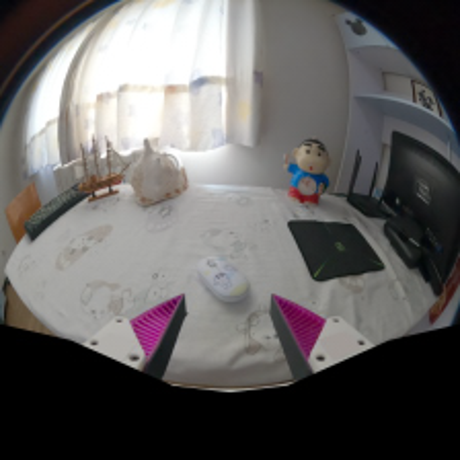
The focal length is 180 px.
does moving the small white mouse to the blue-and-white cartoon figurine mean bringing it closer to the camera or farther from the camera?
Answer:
farther
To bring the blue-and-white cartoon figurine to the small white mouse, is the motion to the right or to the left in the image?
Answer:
left
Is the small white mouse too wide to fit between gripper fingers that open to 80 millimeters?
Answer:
nope
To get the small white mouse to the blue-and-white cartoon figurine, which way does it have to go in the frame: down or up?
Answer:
up
